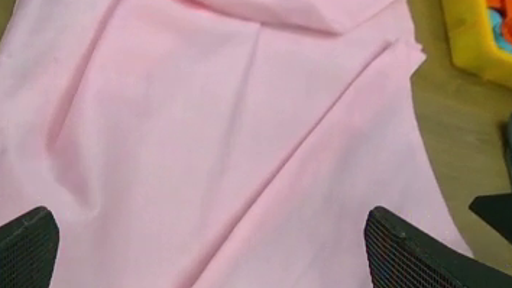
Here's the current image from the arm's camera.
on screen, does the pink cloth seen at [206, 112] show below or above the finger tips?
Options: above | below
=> above
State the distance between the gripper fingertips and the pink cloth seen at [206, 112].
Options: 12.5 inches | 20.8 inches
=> 12.5 inches
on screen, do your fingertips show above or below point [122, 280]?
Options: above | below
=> above
